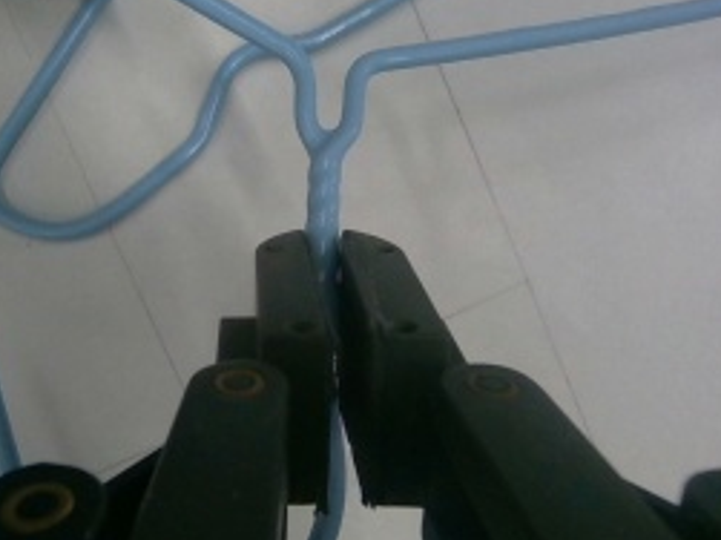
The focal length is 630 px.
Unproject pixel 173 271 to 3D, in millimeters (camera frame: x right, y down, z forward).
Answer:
(-47, 0, 151)

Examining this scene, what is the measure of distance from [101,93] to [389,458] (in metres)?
0.11

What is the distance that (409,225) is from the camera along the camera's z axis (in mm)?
162

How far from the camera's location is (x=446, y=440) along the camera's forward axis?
0.229 ft

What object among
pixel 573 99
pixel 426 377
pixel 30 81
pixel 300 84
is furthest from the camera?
pixel 573 99

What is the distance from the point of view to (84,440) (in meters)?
0.15

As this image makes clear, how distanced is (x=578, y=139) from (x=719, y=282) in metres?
0.06

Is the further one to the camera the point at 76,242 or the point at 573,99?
the point at 573,99

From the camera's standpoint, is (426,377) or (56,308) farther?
(56,308)

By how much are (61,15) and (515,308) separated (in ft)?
0.45

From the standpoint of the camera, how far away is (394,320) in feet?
0.26

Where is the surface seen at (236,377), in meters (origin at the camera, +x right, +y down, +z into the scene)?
(-0.014, 0.012, 0.070)

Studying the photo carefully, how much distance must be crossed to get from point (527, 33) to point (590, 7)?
1.8 centimetres

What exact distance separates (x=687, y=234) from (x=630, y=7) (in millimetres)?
61

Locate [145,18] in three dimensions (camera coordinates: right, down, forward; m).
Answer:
(-0.052, -0.061, 0.143)

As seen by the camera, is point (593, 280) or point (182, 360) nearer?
point (182, 360)

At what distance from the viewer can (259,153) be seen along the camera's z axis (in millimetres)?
152

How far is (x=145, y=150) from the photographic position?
14.6 centimetres

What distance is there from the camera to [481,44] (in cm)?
15.9

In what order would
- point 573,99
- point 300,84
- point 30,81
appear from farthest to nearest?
point 573,99 > point 30,81 > point 300,84

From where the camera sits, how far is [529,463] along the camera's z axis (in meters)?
0.06

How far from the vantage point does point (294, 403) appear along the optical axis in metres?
0.07

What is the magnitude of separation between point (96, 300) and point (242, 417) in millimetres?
100
